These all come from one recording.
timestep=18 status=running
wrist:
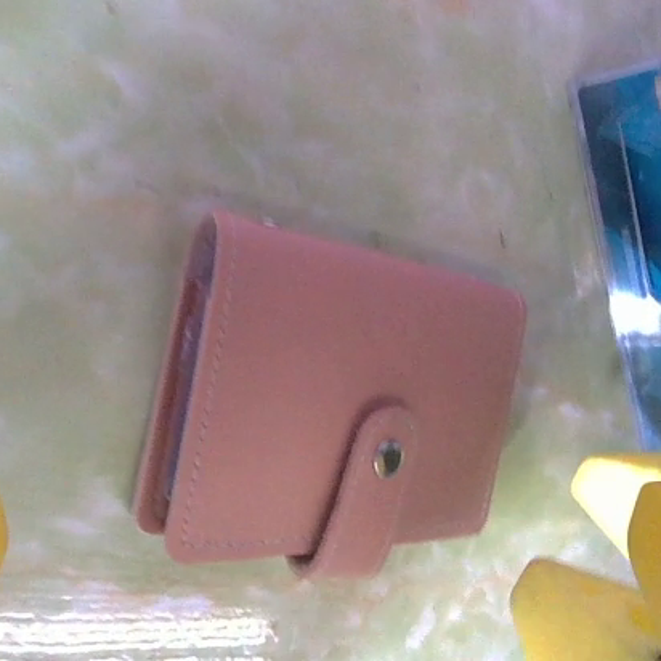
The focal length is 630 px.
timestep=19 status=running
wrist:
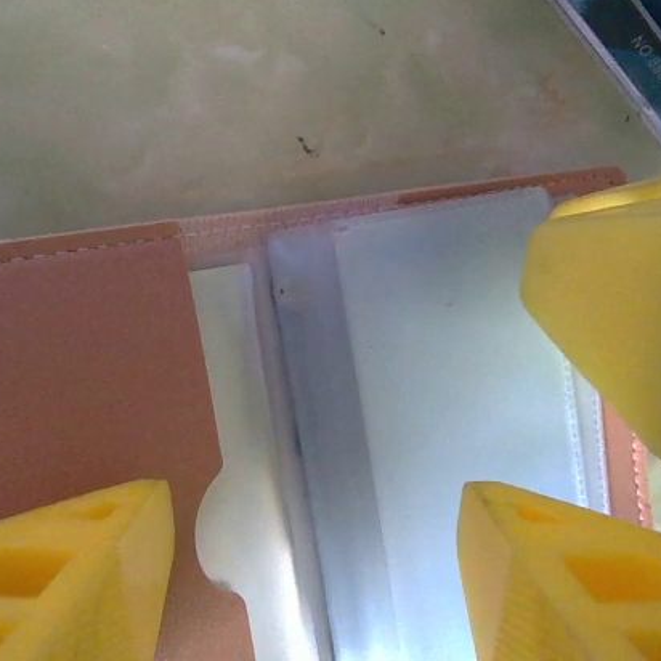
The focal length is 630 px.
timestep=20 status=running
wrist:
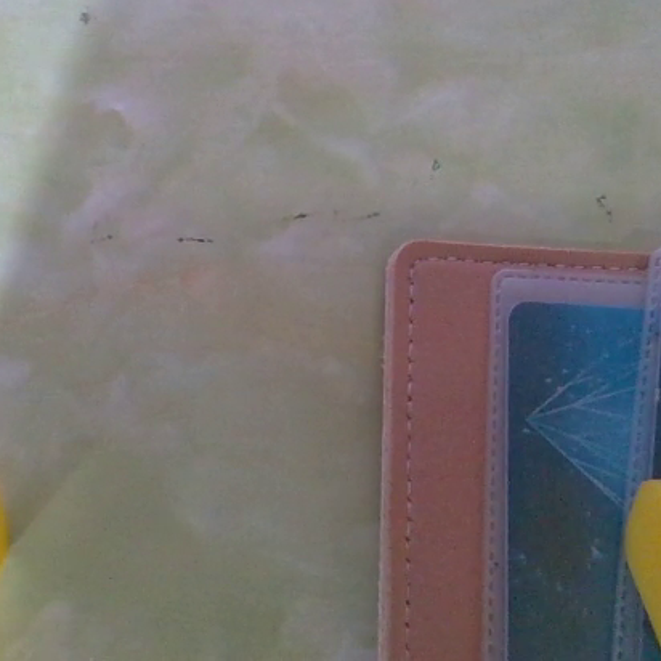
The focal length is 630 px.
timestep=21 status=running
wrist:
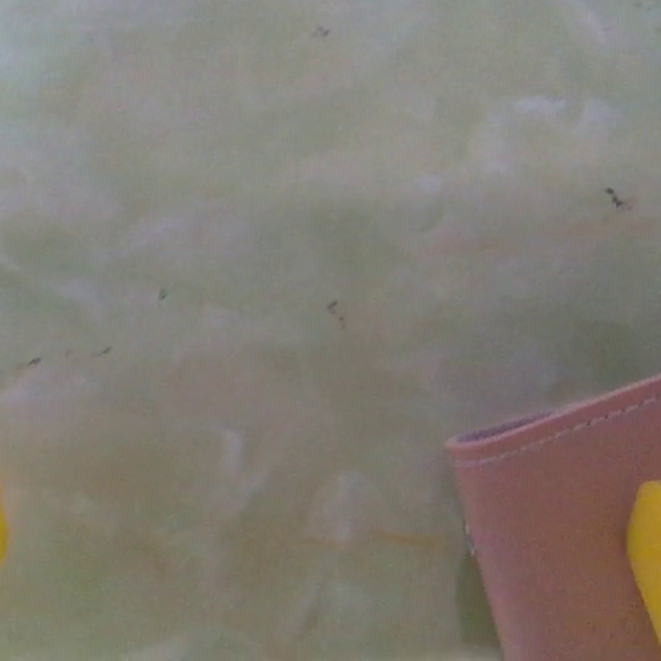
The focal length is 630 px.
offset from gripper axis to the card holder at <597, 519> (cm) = right: 4 / down: 1
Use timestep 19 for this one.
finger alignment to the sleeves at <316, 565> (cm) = right: 0 / down: 4
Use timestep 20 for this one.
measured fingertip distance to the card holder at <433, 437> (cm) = 2
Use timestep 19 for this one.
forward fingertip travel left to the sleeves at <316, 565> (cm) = 1
